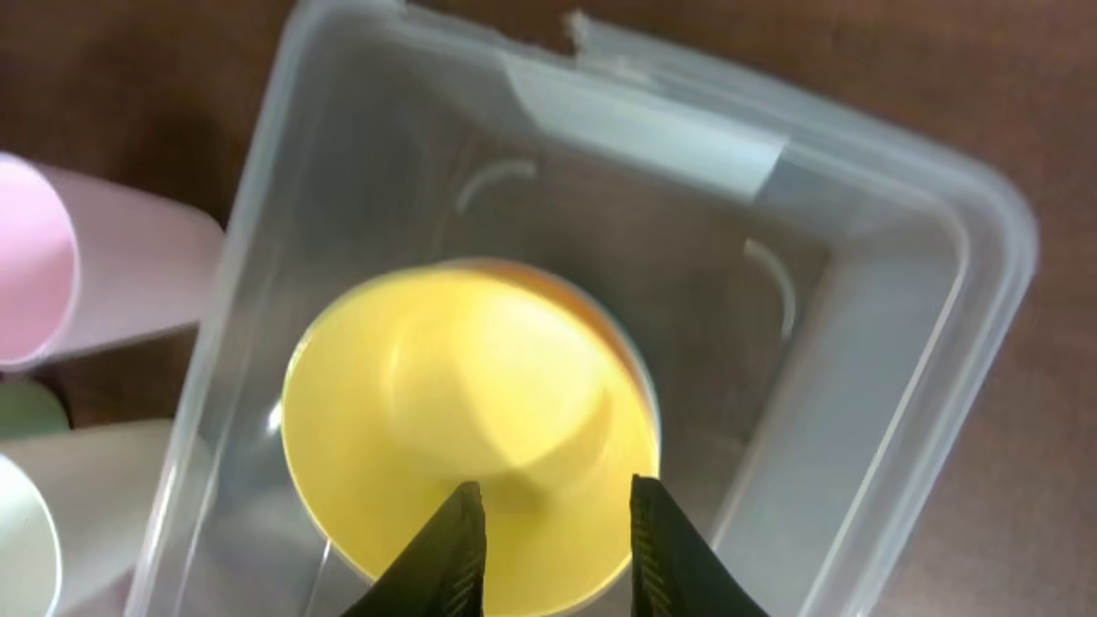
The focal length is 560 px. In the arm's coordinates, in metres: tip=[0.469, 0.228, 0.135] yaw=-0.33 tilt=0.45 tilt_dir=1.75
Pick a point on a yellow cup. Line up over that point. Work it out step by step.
Yellow cup: at (467, 377)
Spot straight below the gripper: (612, 397)
Gap right in the image ≈ -0.055 m
Gap up in the image ≈ 0.003 m
Image right, in the arm's axes = (cos(yaw), sin(yaw)) = (cos(-0.33), sin(-0.33)) = (0.946, -0.324)
Image up, in the arm's axes = (-sin(yaw), cos(yaw)) = (0.324, 0.946)
Move = gap right · image right + gap up · image up = -0.055 · (0.946, -0.324) + 0.003 · (0.324, 0.946) = (-0.051, 0.021) m
Goal = tip + move = (0.469, 0.228) + (-0.051, 0.021) = (0.418, 0.249) m
Length of the move = √((-0.051)² + 0.021²) = 0.055 m
Lined up to begin with (within 0.02 m)? 0.055 ≥ 0.02, so no
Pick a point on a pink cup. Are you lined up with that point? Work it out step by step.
Pink cup: at (108, 249)
Spot straight below the gripper: (612, 397)
Gap right in the image ≈ -0.187 m
Gap up in the image ≈ 0.051 m
Image right, in the arm's axes = (cos(yaw), sin(yaw)) = (cos(-0.33), sin(-0.33)) = (0.946, -0.324)
Image up, in the arm's axes = (-sin(yaw), cos(yaw)) = (0.324, 0.946)
Move = gap right · image right + gap up · image up = -0.187 · (0.946, -0.324) + 0.051 · (0.324, 0.946) = (-0.160, 0.109) m
Goal = tip + move = (0.469, 0.228) + (-0.160, 0.109) = (0.309, 0.337) m
Length of the move = √((-0.160)² + 0.109²) = 0.194 m
Lined up (within 0.02 m)? 0.194 ≥ 0.02, so no
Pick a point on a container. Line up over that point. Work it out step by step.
Container: at (801, 251)
Spot straight below the gripper: (612, 397)
Gap right in the image ≈ 0.067 m
Gap up in the image ≈ 0.052 m
Image right, in the arm's axes = (cos(yaw), sin(yaw)) = (cos(-0.33), sin(-0.33)) = (0.946, -0.324)
Image up, in the arm's axes = (-sin(yaw), cos(yaw)) = (0.324, 0.946)
Move = gap right · image right + gap up · image up = 0.067 · (0.946, -0.324) + 0.052 · (0.324, 0.946) = (0.080, 0.027) m
Goal = tip + move = (0.469, 0.228) + (0.080, 0.027) = (0.549, 0.255) m
Length of the move = √(0.080² + 0.027²) = 0.084 m
Lined up to begin with (within 0.02 m)? 0.084 ≥ 0.02, so no
